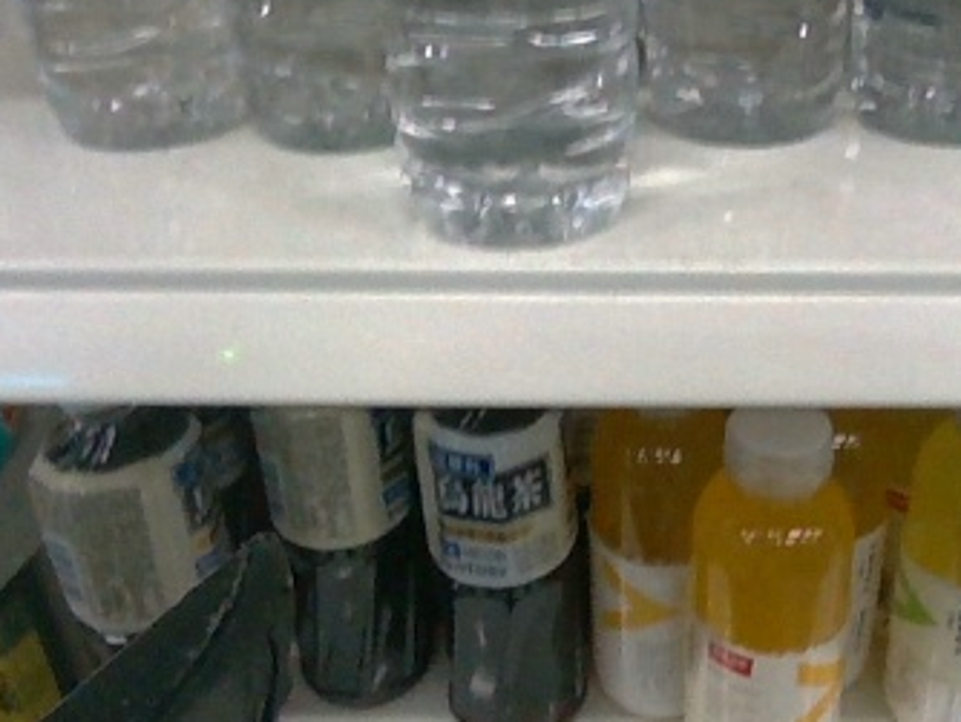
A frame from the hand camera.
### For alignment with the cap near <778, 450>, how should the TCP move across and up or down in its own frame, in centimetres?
It's 3.1 cm to the right and 18.3 cm down.

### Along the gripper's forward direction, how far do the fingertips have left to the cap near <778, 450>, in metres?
Close to 0.257 m.

